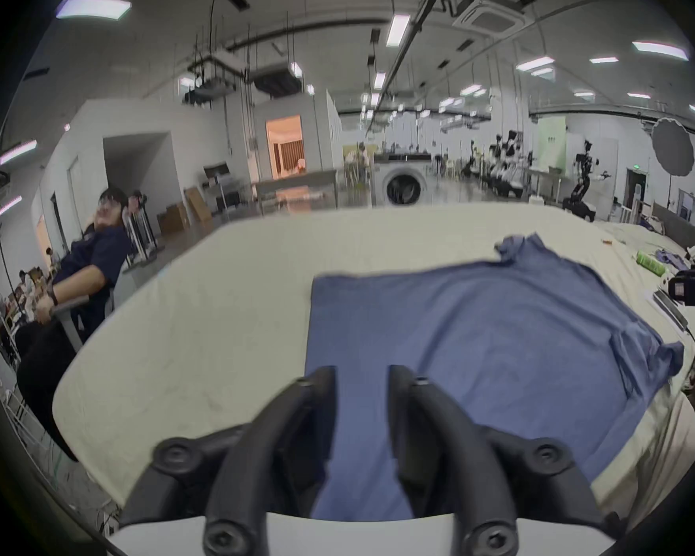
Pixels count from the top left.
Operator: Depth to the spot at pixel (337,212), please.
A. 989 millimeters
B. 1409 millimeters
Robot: A
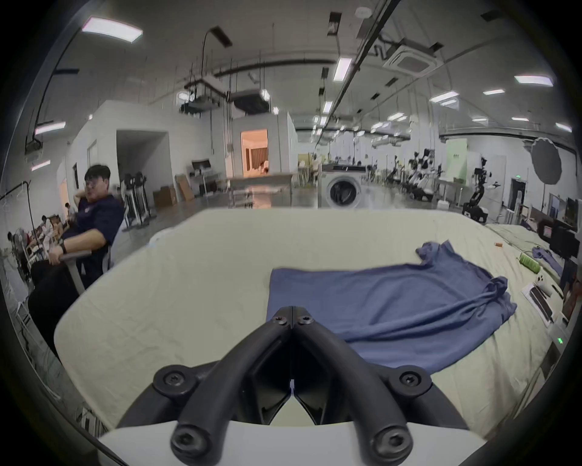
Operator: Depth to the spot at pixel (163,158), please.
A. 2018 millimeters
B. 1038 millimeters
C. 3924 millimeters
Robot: C
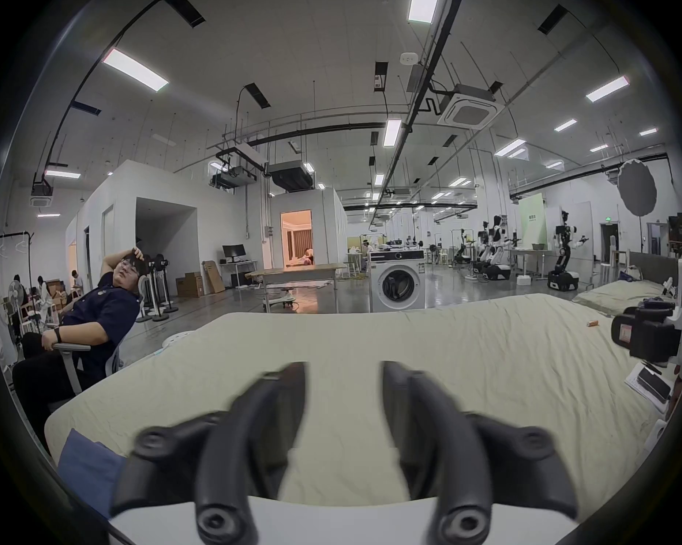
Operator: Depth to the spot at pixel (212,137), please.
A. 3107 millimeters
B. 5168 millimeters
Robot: B
